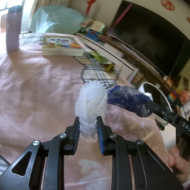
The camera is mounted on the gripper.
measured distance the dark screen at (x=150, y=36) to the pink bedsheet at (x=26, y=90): 53.1 inches.
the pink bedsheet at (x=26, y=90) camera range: 5.8 inches.
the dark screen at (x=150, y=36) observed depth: 32.6 inches.
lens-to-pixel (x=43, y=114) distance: 5.4 inches.
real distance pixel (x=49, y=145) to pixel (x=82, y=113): 2.0 inches.
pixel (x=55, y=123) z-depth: 5.4 inches.
